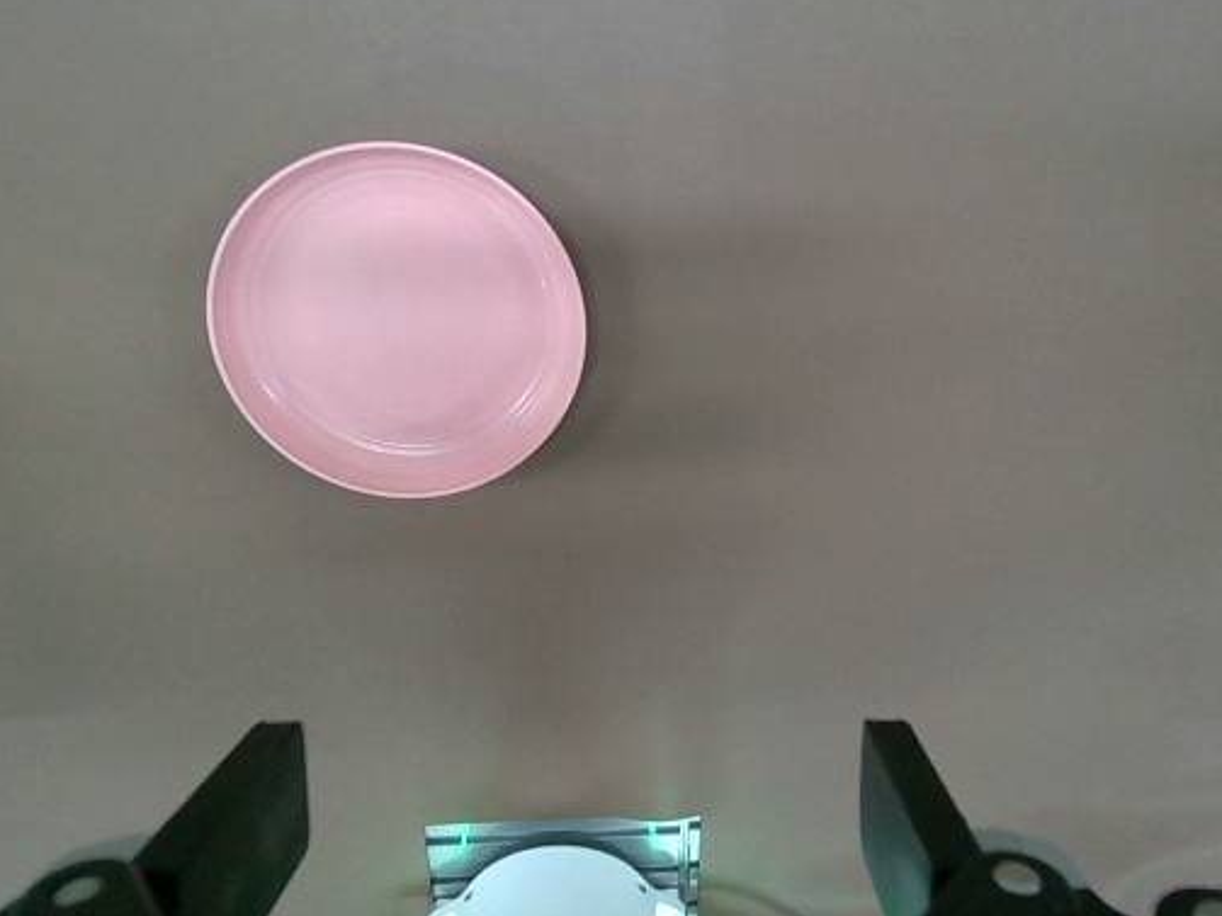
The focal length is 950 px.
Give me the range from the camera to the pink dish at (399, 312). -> Approx. 20.2 inches
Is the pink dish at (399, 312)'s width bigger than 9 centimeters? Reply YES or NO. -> YES
